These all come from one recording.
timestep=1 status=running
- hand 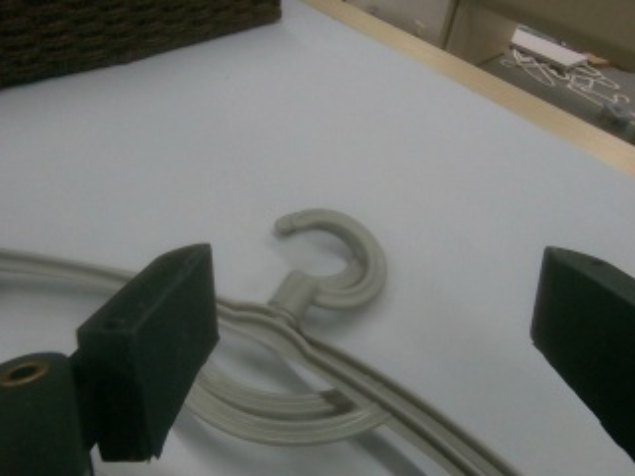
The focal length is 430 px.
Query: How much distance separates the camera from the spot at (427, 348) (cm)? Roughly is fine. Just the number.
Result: 22
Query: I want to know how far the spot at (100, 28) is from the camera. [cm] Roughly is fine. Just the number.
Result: 37
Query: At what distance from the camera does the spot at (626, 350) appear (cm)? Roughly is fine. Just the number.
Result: 7
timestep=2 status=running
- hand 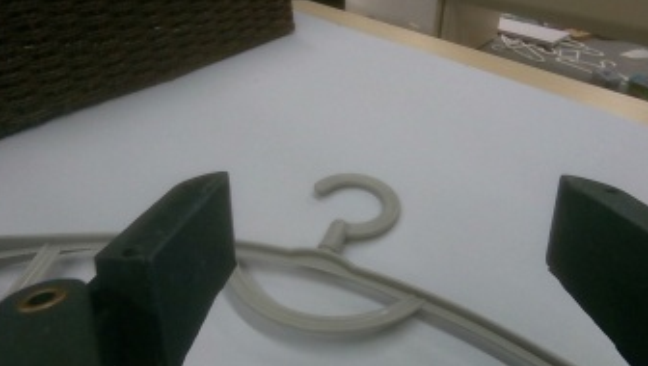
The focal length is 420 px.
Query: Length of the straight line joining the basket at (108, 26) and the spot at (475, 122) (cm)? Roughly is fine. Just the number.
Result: 35
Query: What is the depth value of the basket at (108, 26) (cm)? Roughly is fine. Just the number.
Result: 40
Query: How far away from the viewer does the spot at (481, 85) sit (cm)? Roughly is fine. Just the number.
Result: 42
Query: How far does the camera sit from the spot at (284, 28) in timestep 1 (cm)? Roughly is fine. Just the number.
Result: 48
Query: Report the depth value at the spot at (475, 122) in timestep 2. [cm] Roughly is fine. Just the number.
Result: 37
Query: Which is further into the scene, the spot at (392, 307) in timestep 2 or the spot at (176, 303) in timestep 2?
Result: spot at (392, 307) in timestep 2
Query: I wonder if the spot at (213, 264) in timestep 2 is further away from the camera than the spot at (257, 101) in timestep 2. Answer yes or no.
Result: No
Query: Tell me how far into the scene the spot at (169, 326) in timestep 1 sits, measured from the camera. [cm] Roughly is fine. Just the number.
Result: 8
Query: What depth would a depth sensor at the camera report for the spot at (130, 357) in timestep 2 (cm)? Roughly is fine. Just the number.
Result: 7
